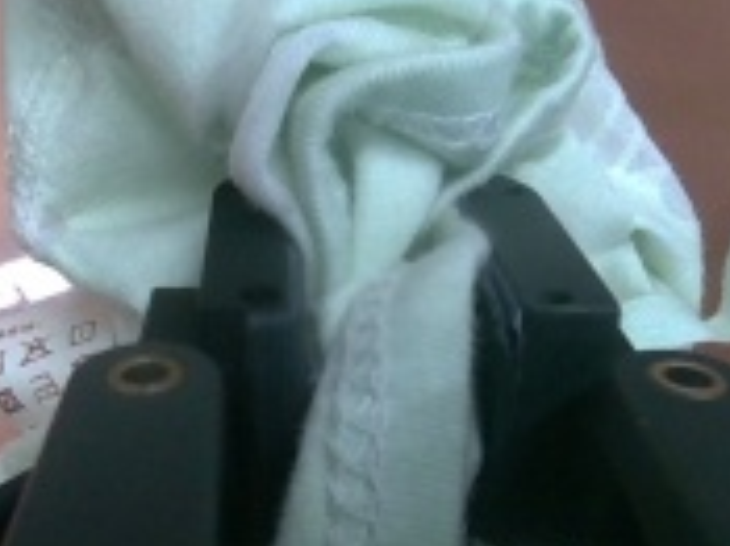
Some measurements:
larger camera distance the spot at (x=56, y=60) or the spot at (x=698, y=481)	The spot at (x=56, y=60)
the cloth at (x=402, y=97) z distance from camera	9.9 cm
nearer the camera, the spot at (x=523, y=106) or the spot at (x=394, y=493)	The spot at (x=394, y=493)
Euclidean distance the spot at (x=289, y=160) to the cloth at (x=402, y=97)	1.4 cm
depth of the spot at (x=502, y=298)	8.8 cm
estimated depth of the spot at (x=239, y=339)	8.3 cm
